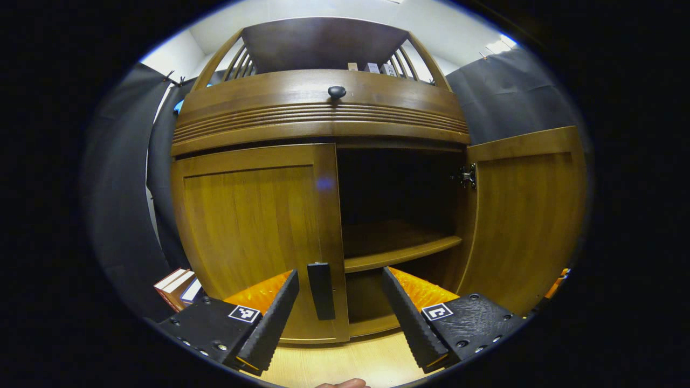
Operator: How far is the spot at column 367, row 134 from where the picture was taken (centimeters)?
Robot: About 22.4 cm.
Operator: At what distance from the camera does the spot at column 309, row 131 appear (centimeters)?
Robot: About 20.9 cm.
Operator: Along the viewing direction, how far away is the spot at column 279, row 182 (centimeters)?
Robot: About 21.2 cm from the camera.
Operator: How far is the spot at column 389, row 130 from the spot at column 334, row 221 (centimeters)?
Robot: roughly 17.0 cm
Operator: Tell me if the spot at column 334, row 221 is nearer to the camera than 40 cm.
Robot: yes
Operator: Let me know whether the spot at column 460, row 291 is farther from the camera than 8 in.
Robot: yes
